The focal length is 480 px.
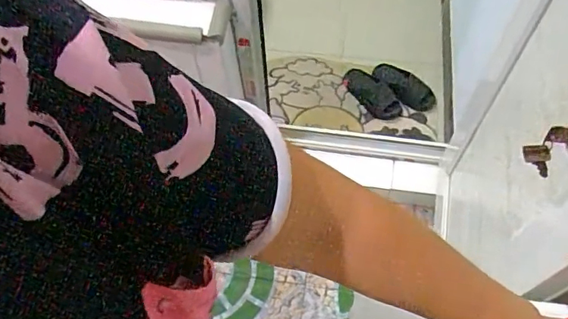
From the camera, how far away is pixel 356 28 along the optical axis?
66.74 inches

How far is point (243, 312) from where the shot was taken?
4.326ft

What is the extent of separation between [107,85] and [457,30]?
143.7cm

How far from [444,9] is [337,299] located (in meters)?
0.95

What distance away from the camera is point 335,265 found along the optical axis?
346 mm

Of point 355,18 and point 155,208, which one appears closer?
point 155,208

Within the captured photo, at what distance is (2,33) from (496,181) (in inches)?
51.20

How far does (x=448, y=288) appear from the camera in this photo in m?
0.36

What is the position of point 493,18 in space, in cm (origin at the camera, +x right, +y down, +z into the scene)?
(58.3, -39.1, 132.2)

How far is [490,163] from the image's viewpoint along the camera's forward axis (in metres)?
1.28

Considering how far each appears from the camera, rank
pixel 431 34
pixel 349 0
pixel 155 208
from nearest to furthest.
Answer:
pixel 155 208
pixel 431 34
pixel 349 0

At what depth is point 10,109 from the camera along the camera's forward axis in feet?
0.61

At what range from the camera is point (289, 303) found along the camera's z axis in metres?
1.32

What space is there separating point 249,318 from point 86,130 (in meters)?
1.20

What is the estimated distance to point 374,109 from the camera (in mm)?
1665

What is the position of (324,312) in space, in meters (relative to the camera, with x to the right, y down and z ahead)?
(0.109, 0.413, 1.287)

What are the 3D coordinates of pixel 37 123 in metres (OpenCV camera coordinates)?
(-0.100, -0.015, 0.193)

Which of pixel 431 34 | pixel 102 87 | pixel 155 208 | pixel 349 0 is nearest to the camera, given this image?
pixel 102 87

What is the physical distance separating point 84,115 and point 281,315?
1.19m

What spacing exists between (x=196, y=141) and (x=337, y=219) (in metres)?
0.13

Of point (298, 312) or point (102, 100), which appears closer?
point (102, 100)

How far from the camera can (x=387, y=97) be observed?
165.3 cm
